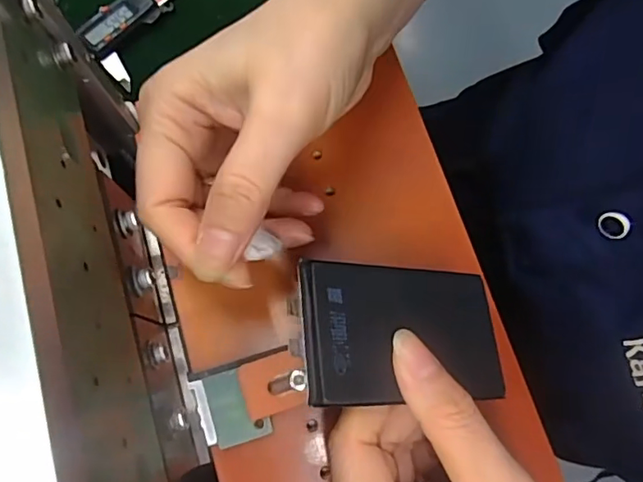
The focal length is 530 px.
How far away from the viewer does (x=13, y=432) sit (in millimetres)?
104

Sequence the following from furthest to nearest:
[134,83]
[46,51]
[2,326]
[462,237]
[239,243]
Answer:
[134,83] > [462,237] > [46,51] > [239,243] > [2,326]

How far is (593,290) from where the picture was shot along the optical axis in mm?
225

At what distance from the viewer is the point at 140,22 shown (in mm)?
402

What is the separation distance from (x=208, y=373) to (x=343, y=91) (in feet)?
0.43

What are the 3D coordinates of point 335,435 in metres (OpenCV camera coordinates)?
(0.004, 0.063, 0.173)

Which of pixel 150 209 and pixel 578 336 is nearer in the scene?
pixel 150 209

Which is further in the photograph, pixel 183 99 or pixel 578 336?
pixel 578 336

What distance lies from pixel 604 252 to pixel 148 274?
18.6cm

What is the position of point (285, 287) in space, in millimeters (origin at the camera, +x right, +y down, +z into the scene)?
(-17, 22, 252)

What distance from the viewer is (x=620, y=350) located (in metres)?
0.21

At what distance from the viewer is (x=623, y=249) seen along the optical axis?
0.21m

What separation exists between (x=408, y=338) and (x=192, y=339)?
0.346ft

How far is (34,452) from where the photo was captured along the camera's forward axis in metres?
0.10

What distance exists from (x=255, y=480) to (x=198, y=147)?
0.463 feet

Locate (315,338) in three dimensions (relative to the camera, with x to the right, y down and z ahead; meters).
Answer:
(-0.002, 0.032, 0.175)

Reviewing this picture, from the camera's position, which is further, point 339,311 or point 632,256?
point 632,256

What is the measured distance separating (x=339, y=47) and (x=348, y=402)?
0.12 metres

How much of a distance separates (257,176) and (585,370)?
0.533 feet

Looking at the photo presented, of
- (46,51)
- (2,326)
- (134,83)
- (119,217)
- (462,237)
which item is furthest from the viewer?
(134,83)

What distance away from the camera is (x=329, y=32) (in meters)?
0.18

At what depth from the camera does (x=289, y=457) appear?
0.23 metres

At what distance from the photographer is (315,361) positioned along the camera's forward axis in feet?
0.56
